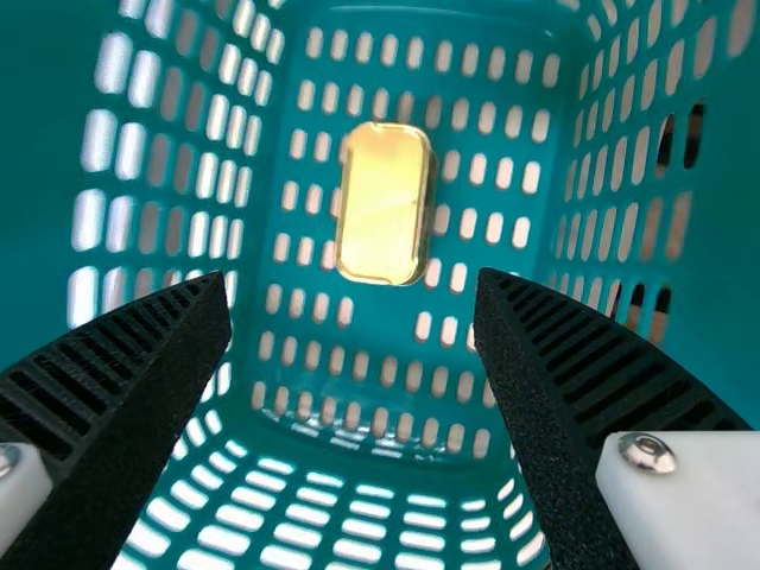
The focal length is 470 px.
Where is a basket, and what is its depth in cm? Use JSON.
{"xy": [392, 474], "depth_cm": 31.5}
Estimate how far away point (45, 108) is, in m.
0.173
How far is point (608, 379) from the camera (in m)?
0.088
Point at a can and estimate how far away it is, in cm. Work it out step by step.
Pixel: (382, 206)
Endpoints: (379, 284), (392, 122)
Apparent span = sqrt((392 - 379)^2 + (284 - 122)^2) = 163 px
Real span: about 9.7 cm
Distance from the camera = focal length * real span / apparent span = 470 * 9.7 / 163 = 28.0 cm
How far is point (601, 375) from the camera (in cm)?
8.8
